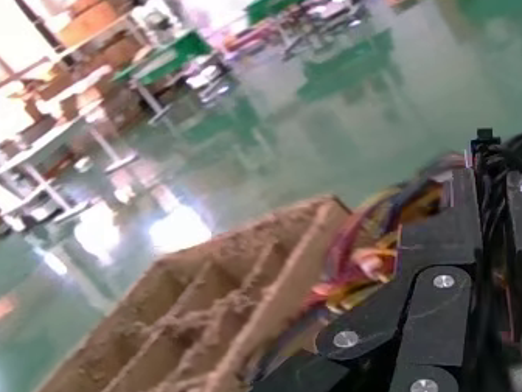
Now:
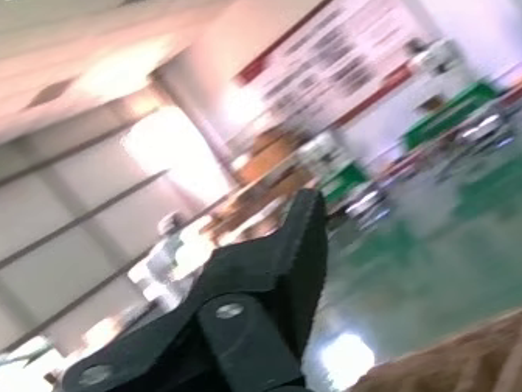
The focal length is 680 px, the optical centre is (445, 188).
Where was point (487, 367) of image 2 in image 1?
[278, 255]
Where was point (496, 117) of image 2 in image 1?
out of view
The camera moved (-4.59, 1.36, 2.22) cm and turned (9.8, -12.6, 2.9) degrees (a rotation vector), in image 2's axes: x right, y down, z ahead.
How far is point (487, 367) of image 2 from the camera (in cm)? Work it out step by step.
Match in image 1: (278, 255)
Lens distortion: small
Without the rotation = (278, 255) rotated by (-9.8, 12.6, -2.9) degrees = (435, 377)
Shift in x = 435 - 487 = -52 px
Pixels from centre = 435 - 445 = -10 px
Depth = (focal length * move right - pixels from centre * move ahead) / shift = (680 * (-4.59) - (-10) * 2.22) / (-52) = (-3121.2 - (-22.2)) / (-52) = -3099 / (-52) = 59.6 cm
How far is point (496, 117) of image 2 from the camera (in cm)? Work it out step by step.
Match in image 1: out of view, so can't triangulate
Estimated depth ~ 878.8 cm
